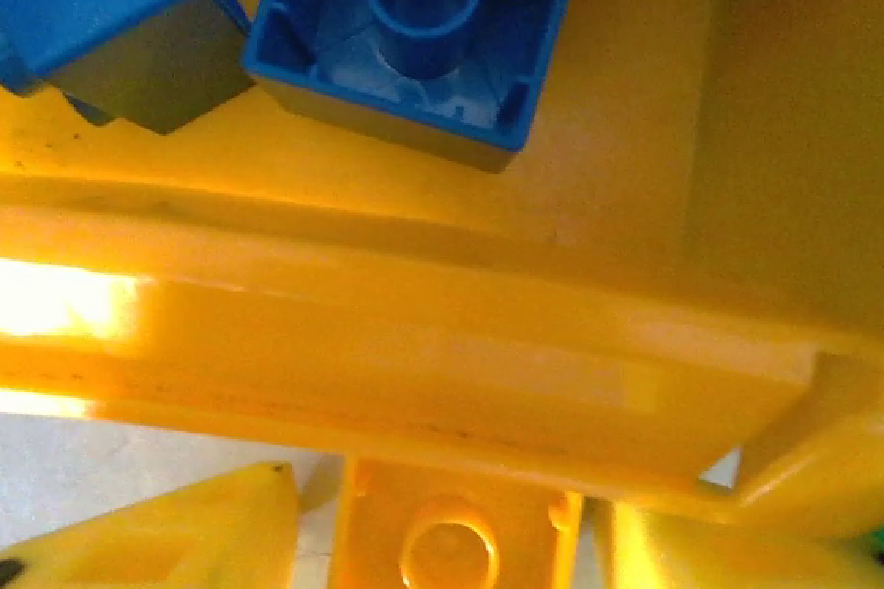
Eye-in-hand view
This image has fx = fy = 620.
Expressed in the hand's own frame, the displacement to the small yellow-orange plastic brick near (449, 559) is 1 mm right, 2 mm down and 10 mm back.
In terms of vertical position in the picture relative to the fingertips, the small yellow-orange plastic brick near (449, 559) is further down.
